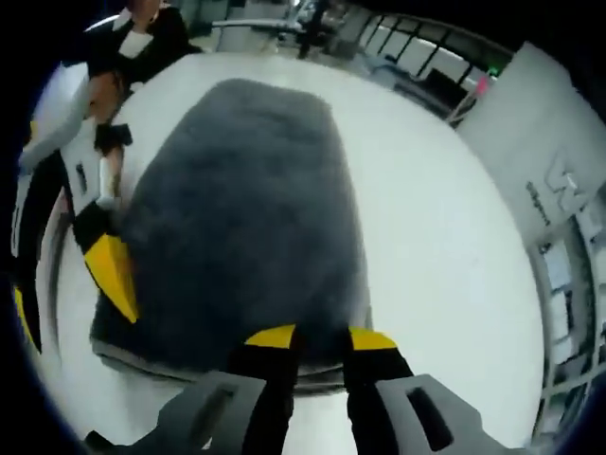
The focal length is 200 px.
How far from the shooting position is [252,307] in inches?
3.90

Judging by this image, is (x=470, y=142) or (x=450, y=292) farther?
(x=470, y=142)

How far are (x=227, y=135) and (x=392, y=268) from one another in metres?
0.19

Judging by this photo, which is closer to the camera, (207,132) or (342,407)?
(342,407)

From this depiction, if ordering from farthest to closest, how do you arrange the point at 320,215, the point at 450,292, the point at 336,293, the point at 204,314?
the point at 450,292, the point at 320,215, the point at 336,293, the point at 204,314

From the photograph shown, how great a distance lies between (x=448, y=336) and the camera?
0.16 metres

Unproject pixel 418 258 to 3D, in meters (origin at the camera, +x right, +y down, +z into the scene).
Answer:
(0.110, 0.023, 0.196)

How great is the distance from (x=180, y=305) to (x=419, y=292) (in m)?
0.20

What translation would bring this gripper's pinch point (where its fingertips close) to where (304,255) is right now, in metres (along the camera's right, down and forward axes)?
(-0.018, -0.044, -0.007)

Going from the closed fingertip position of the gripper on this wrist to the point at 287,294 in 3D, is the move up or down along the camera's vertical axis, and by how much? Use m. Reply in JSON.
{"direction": "up", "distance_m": 0.024}

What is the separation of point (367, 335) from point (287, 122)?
19.2 centimetres

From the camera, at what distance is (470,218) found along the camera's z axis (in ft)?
0.99

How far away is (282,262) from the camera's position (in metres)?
0.12

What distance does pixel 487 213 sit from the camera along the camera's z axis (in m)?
0.37

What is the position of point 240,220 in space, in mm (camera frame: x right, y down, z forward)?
(-48, -10, 120)

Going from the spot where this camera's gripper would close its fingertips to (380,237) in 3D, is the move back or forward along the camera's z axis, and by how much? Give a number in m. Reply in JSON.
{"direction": "forward", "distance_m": 0.062}

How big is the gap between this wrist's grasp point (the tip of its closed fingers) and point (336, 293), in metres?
0.03

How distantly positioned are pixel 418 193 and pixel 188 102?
36.8cm

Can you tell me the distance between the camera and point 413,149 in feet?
1.11

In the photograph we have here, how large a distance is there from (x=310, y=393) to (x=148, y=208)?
0.556ft

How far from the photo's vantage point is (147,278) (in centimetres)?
8.9

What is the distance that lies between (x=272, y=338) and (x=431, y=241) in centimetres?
21.5

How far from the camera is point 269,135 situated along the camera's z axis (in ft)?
0.52

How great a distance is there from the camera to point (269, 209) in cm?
12.8

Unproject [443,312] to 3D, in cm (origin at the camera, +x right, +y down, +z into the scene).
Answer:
(13.8, 8.2, 17.5)

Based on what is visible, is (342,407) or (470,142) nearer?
(342,407)

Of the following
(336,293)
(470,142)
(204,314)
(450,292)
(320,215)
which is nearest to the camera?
(204,314)
